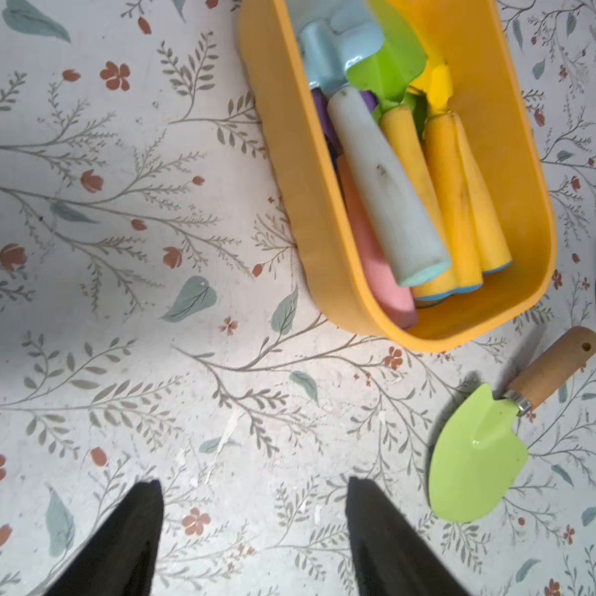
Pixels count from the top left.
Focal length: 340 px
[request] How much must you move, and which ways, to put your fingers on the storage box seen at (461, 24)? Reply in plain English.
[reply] Head 14.2 cm right, 14.2 cm up and 21.9 cm forward.
